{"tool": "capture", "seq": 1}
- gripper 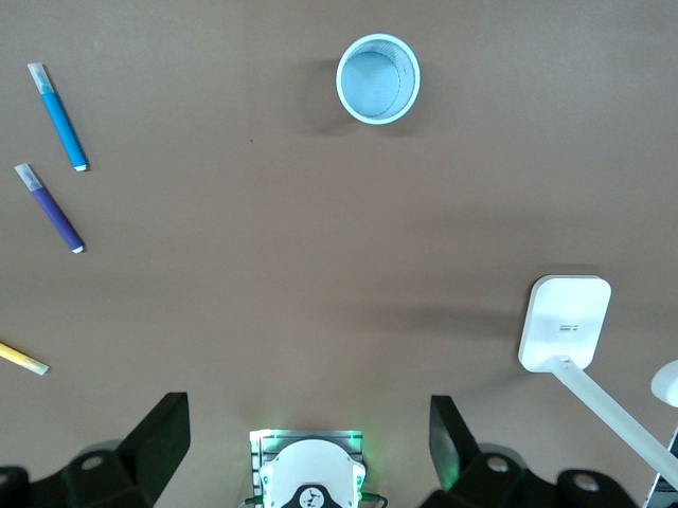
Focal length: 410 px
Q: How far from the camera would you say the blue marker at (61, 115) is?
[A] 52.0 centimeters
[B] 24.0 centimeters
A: A
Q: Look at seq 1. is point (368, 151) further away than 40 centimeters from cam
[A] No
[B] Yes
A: B
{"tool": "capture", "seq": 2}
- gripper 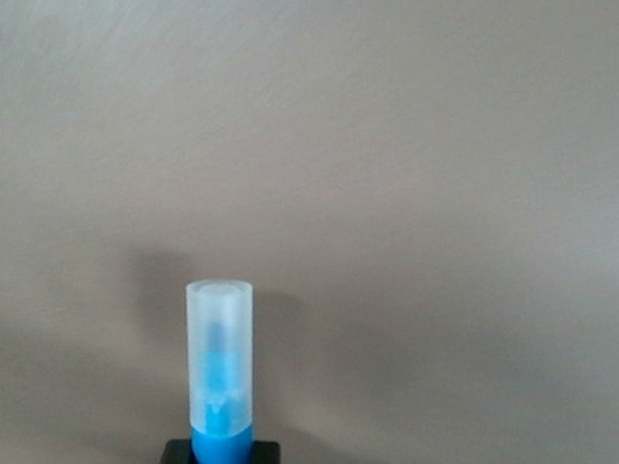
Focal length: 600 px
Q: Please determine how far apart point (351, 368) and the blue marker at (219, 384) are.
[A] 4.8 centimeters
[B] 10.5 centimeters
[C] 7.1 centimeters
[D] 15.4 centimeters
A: A
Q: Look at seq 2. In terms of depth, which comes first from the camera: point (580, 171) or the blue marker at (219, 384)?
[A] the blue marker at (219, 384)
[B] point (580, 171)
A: A
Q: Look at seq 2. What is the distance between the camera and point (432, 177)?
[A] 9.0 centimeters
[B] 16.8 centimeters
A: B
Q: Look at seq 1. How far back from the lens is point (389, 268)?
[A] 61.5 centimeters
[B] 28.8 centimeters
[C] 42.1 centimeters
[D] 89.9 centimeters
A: A
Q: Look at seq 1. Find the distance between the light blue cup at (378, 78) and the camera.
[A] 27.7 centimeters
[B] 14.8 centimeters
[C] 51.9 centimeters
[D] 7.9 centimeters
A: C
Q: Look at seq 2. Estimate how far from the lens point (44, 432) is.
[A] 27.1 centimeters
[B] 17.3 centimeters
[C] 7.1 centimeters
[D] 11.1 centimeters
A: B
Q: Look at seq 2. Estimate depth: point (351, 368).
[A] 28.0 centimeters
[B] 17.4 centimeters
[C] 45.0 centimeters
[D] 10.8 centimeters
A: B
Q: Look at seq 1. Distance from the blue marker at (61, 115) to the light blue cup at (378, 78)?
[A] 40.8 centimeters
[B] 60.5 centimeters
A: A
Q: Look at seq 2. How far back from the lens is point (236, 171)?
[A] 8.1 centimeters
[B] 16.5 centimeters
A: B
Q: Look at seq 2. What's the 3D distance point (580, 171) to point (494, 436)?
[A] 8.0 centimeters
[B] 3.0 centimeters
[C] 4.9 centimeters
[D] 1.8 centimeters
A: A
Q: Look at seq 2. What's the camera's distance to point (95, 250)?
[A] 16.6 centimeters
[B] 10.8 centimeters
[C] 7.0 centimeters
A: A
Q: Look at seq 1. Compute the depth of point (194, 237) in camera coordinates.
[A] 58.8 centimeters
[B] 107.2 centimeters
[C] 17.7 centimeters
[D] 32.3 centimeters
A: A
